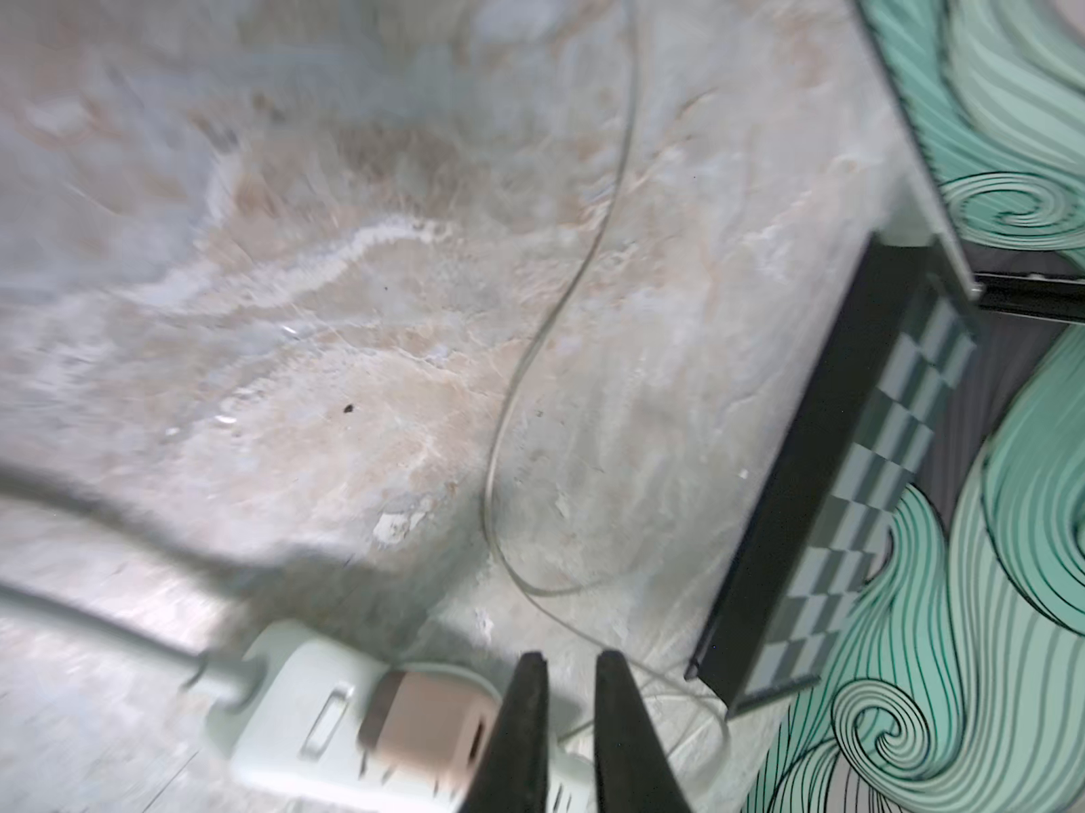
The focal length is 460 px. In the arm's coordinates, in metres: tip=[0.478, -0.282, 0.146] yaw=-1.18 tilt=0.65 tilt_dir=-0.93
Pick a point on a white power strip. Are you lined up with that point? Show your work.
White power strip: at (286, 740)
Going straight down, the gripper lands at: (401, 475)
Error right in the image ≈ -0.053 m
Error up in the image ≈ -0.055 m
Image right, in the arm's axes = (cos(yaw), sin(yaw)) = (cos(-1.18), sin(-1.18)) = (0.381, -0.925)
Image up, in the arm's axes = (-sin(yaw), cos(yaw)) = (0.925, 0.381)
Move = error right · image right + error up · image up = -0.053 · (0.381, -0.925) + (-0.055) · (0.925, 0.381) = (-0.071, 0.028) m
New position = tip + move = (0.478, -0.282) + (-0.071, 0.028) = (0.407, -0.254) m
Distance to move = √((-0.071)² + 0.028²) = 0.076 m
Lined up (within 0.02 m)? 0.076 ≥ 0.02, so no
